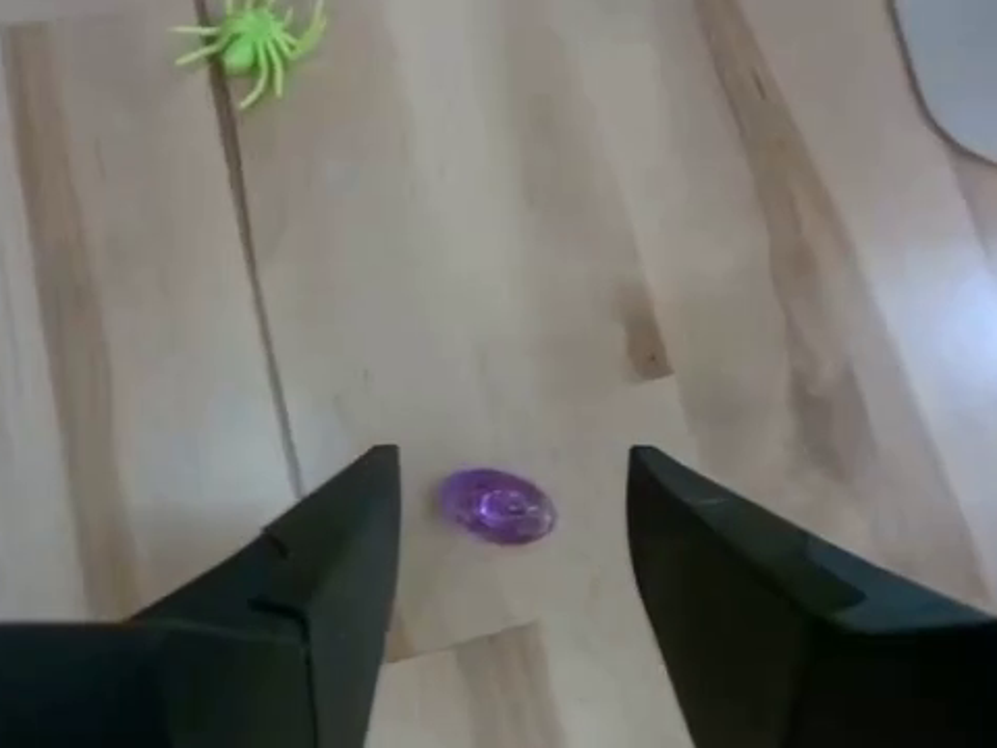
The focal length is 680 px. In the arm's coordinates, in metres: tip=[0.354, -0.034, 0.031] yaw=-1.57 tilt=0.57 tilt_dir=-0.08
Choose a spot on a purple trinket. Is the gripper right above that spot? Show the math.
Purple trinket: pixel (493, 501)
Where the gripper would land: (504, 491)
Gap right in the image ≈ -0.002 m
Gap up in the image ≈ -0.003 m
Image right, in the arm's axes = (cos(yaw), sin(yaw)) = (cos(-1.57), sin(-1.57)) = (0.001, -1.000)
Image up, in the arm's axes = (-sin(yaw), cos(yaw)) = (1.000, 0.001)
Move = gap right × image right + gap up × image up = -0.002 × (0.001, -1.000) + (-0.003) × (1.000, 0.001) = (-0.003, 0.002) m
Goal = tip + move = (0.354, -0.034) + (-0.003, 0.002) = (0.351, -0.032) m
Distance to move = √((-0.003)² + 0.002²) = 0.004 m
Lined up (within 0.02 m)? 0.004 < 0.02, so yes
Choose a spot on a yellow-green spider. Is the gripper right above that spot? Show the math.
Yellow-green spider: pixel (256, 48)
Where the gripper would land: (504, 491)
Gap right in the image ≈ -0.057 m
Gap up in the image ≈ 0.098 m
Image right, in the arm's axes = (cos(yaw), sin(yaw)) = (cos(-1.57), sin(-1.57)) = (0.001, -1.000)
Image up, in the arm's axes = (-sin(yaw), cos(yaw)) = (1.000, 0.001)
Move = gap right × image right + gap up × image up = -0.057 × (0.001, -1.000) + 0.098 × (1.000, 0.001) = (0.098, 0.057) m
Goal = tip + move = (0.354, -0.034) + (0.098, 0.057) = (0.452, 0.023) m
Distance to move = √(0.098² + 0.057²) = 0.113 m
Lined up (within 0.02 m)? 0.113 ≥ 0.02, so no
